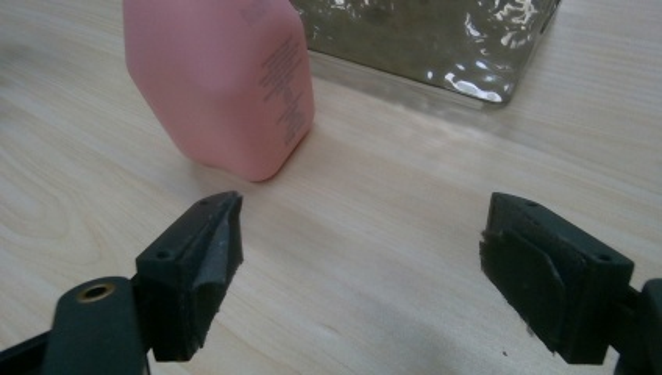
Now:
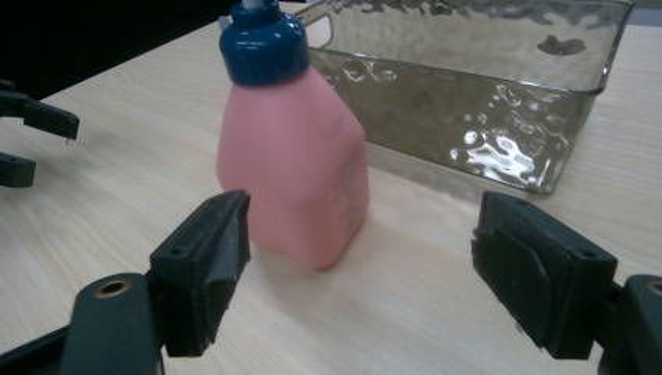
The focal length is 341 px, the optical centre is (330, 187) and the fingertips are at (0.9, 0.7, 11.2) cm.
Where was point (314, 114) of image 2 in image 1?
out of view
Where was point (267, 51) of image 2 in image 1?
out of view
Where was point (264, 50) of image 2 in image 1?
out of view
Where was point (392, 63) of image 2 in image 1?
out of view
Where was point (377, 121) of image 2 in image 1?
[326, 27]
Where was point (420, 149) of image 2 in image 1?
[374, 59]
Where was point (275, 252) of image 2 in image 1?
[213, 168]
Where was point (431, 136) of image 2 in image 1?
[386, 45]
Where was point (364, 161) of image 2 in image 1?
[304, 58]
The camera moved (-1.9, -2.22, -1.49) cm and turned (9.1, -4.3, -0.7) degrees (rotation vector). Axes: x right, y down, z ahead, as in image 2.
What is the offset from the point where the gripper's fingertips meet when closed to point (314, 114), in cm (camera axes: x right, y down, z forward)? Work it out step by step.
Match in image 1: out of view, so can't triangulate
Depth by eye ≈ 15.3 cm
Right of the camera = (x - centre x) × depth / focal length = (314 - 330) × 15.3 / 341 = -0.7 cm
Down from the camera = (y - centre y) × depth / focal length = (114 - 187) × 15.3 / 341 = -3.3 cm
Offset = (right, down, depth) - fingertips = (-0.7, -3.3, 15.3) - (0.9, 0.7, 11.2) = (-1.6, -4.0, 4.1) cm
Would closing now pinch that exact spot? no
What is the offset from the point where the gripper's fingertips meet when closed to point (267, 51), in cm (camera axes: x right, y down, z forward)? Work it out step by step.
Match in image 1: out of view, so can't triangulate
Depth by eye ≈ 13.5 cm
Right of the camera = (x - centre x) × depth / focal length = (267 - 330) × 13.5 / 341 = -2.5 cm
Down from the camera = (y - centre y) × depth / focal length = (51 - 187) × 13.5 / 341 = -5.4 cm
Offset = (right, down, depth) - fingertips = (-2.5, -5.4, 13.5) - (0.9, 0.7, 11.2) = (-3.4, -6.1, 2.3) cm
Would closing now pinch that exact spot? no
